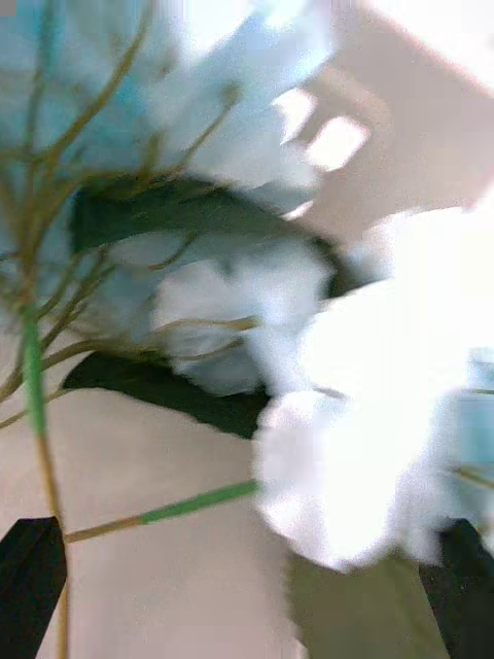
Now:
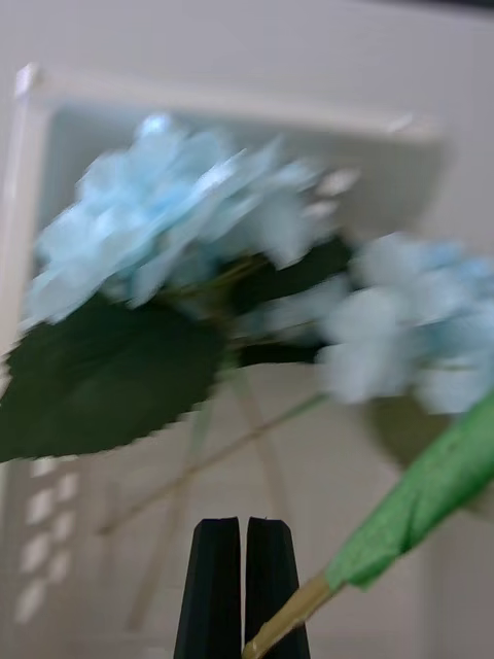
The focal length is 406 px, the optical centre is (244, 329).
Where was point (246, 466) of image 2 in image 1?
hidden
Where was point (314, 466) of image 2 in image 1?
[167, 635]
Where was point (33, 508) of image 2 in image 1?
out of view
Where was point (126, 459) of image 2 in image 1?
out of view
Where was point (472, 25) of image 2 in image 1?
out of view
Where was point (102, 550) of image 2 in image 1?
out of view
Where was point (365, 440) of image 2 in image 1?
[274, 598]
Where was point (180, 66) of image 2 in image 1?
out of view
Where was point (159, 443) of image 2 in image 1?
out of view
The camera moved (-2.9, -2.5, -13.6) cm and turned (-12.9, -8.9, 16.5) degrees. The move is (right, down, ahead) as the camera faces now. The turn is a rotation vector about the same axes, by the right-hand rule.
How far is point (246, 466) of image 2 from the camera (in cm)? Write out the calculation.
In image 1: hidden, so can't triangulate
Depth by eye ≈ 31.6 cm
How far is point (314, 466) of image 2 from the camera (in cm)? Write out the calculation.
In image 1: (167, 635)
Lens distortion: too large to triangulate
Depth by eye ≈ 32.3 cm
